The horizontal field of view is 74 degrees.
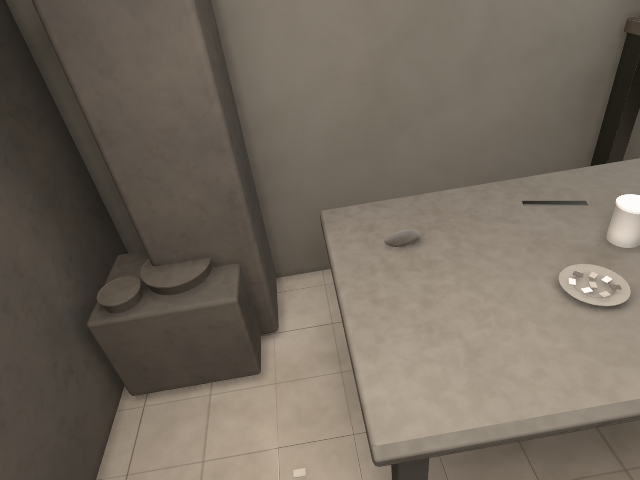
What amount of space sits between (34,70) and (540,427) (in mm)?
2232

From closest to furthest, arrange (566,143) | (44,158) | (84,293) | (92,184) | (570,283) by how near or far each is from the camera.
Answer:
(570,283) → (44,158) → (84,293) → (92,184) → (566,143)

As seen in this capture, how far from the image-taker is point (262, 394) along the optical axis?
2.012m

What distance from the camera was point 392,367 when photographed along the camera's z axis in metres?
1.099

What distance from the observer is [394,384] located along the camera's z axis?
3.472ft

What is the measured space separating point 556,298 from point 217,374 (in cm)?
151.9

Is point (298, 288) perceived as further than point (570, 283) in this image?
Yes

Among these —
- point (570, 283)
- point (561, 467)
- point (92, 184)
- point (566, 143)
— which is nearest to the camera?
point (570, 283)

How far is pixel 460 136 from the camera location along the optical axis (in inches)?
89.52

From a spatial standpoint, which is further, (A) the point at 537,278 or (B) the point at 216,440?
(B) the point at 216,440

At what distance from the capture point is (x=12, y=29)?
5.633 ft

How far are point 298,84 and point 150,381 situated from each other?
157.9cm

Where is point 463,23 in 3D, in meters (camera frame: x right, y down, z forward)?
(0.657, -0.992, 1.951)

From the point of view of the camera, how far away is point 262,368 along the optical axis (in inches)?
84.01

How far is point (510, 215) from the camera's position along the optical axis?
1.571 m

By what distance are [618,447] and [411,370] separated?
3.804 ft

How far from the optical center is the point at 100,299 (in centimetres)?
181.3

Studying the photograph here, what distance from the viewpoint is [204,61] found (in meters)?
1.486

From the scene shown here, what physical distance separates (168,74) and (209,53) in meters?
0.162

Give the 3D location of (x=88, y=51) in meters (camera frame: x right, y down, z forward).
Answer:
(-0.774, -0.630, 1.424)

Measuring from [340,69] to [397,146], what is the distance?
1.674 ft

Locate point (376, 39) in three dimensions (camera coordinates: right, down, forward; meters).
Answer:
(0.258, -0.916, 1.947)
